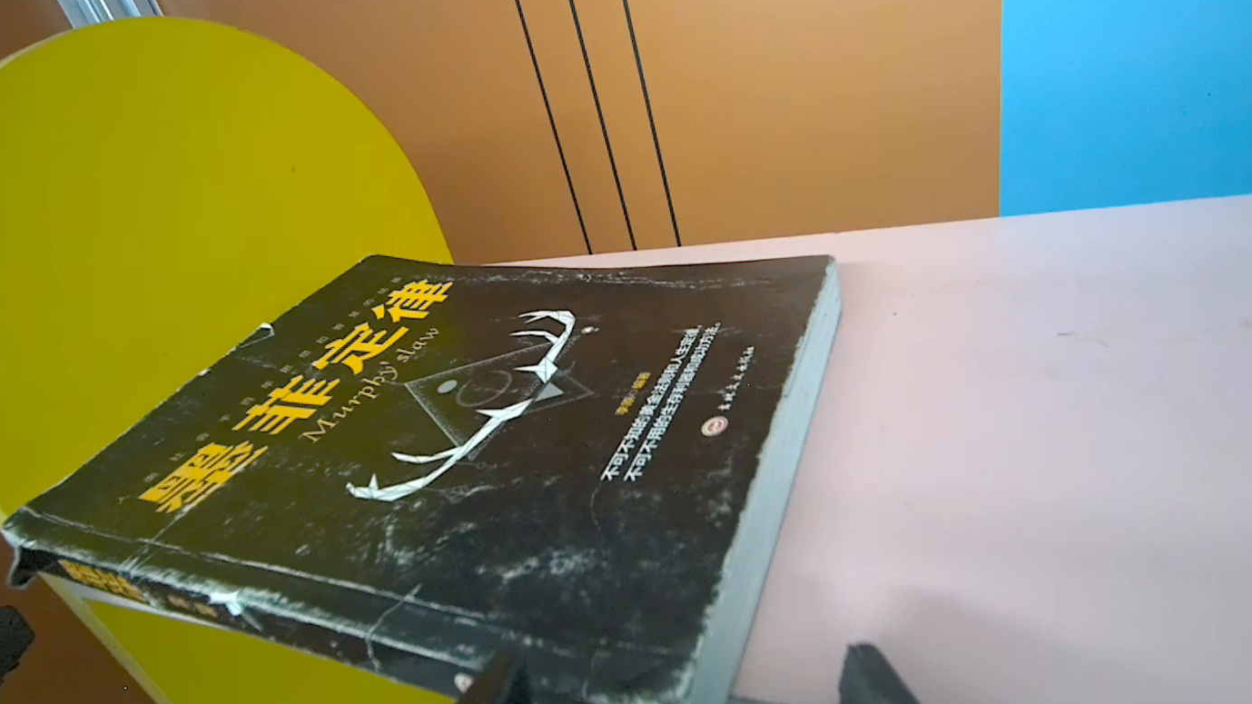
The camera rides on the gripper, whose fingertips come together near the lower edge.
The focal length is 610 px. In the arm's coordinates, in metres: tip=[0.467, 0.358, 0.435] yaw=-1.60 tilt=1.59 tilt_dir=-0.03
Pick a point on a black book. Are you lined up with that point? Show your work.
Black book: pixel (482, 461)
Spot straight below the gripper: (676, 677)
Gap right in the image: about -0.045 m
Gap up in the image: about 0.054 m
Image right, in the arm's axes = (cos(yaw), sin(yaw)) = (cos(-1.60), sin(-1.60)) = (-0.029, -1.000)
Image up, in the arm's axes = (-sin(yaw), cos(yaw)) = (1.000, -0.029)
Move = gap right * image right + gap up * image up = -0.045 * (-0.029, -1.000) + 0.054 * (1.000, -0.029) = (0.055, 0.043) m
New position = tip + move = (0.467, 0.358) + (0.055, 0.043) = (0.522, 0.401) m
Length of the move = sqrt(0.055^2 + 0.043^2) = 0.070 m
Lined up (within 0.02 m)? 0.070 >= 0.02, so no
